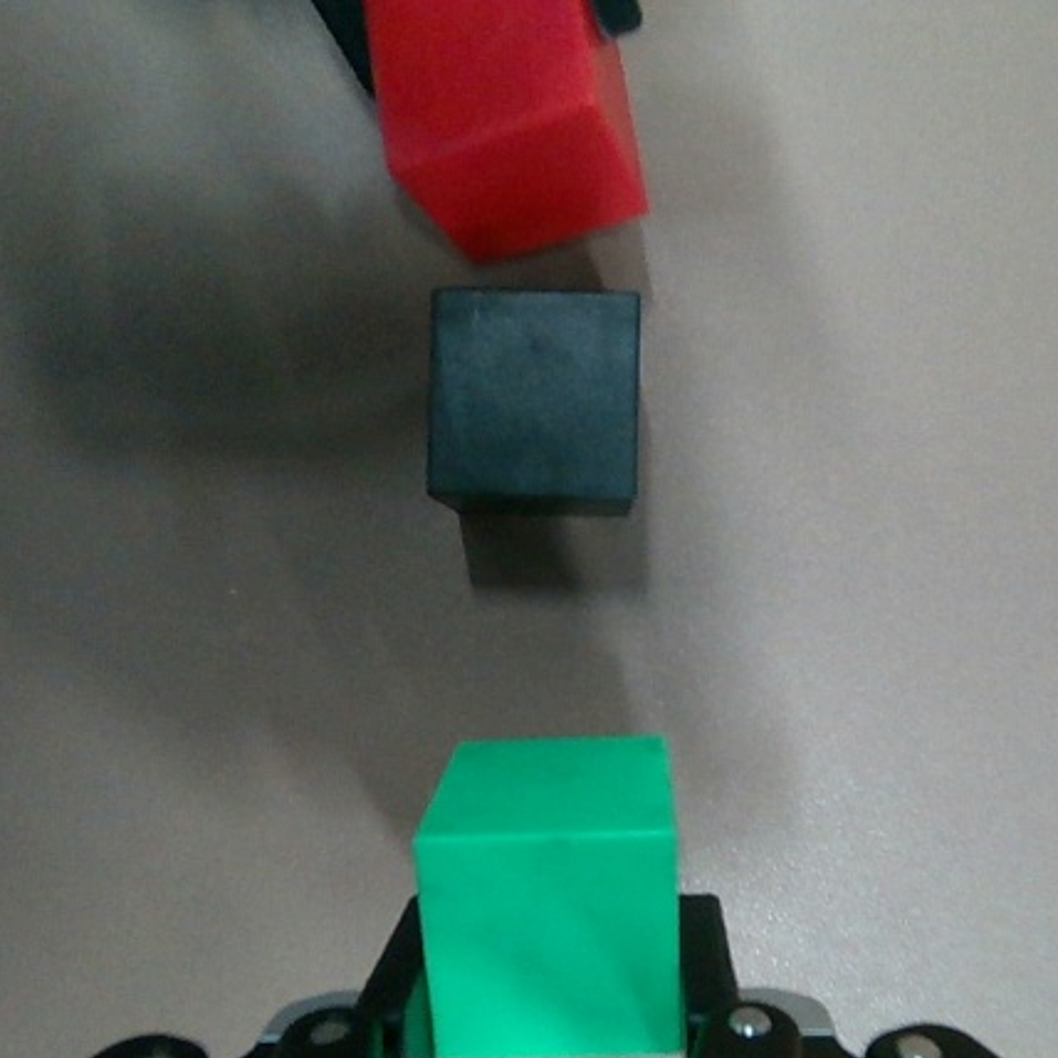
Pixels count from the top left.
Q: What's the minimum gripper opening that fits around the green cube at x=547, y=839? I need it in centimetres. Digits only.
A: 3.3
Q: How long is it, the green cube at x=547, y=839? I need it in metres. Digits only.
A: 0.049
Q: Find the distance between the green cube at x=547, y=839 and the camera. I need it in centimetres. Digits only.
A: 12.3
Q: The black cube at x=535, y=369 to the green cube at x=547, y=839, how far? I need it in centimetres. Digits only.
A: 7.4
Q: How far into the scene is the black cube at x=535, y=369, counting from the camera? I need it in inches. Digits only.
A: 6.0
